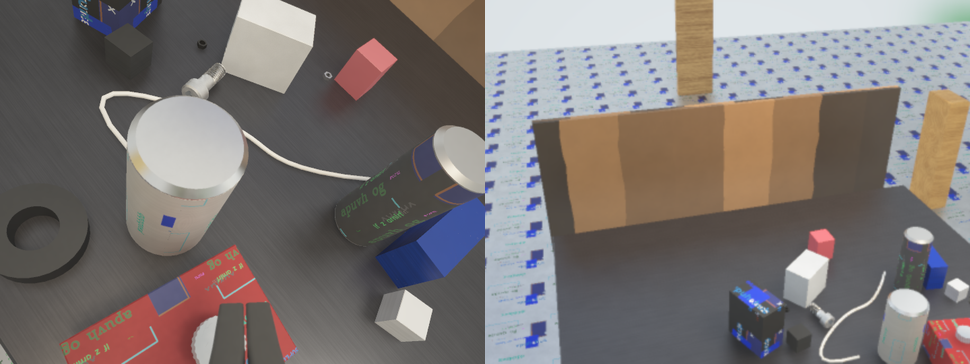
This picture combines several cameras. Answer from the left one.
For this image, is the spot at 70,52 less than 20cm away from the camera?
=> no
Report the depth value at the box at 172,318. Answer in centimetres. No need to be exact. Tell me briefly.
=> The box at 172,318 sits 20cm from the camera.
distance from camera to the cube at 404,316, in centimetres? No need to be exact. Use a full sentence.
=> Seen from the camera, the cube at 404,316 lies at a depth of 28cm.
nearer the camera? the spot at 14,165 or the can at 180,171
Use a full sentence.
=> Looking at the spot at 14,165 and the can at 180,171, the camera sits closer to the can at 180,171.
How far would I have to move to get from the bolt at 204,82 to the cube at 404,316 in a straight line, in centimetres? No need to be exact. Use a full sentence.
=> The estimated distance from the cube at 404,316 to the bolt at 204,82 is 28cm.
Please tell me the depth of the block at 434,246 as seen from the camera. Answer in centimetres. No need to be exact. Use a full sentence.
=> Along the camera's viewing axis, the block at 434,246 is 29cm out.
